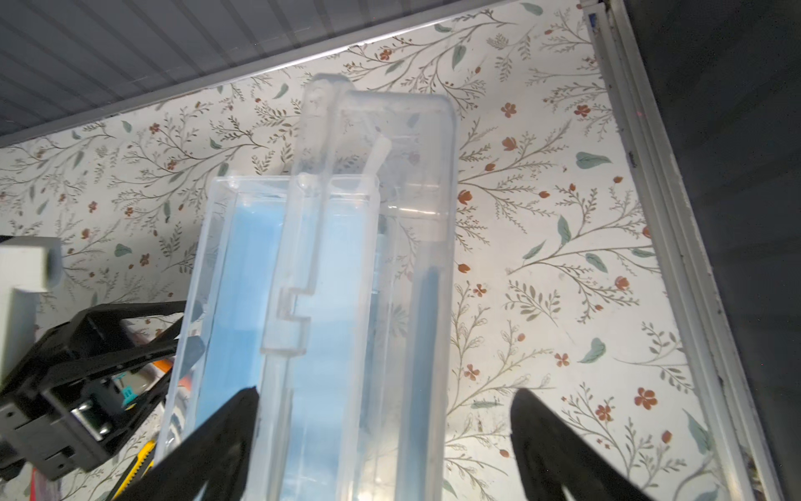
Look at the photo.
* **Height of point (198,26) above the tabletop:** 5 cm
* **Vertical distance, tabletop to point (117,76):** 2 cm
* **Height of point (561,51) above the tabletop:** 0 cm
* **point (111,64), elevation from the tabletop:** 4 cm
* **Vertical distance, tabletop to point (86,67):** 4 cm
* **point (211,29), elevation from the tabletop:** 4 cm
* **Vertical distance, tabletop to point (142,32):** 6 cm
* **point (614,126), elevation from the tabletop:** 0 cm
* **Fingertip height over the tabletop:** 20 cm
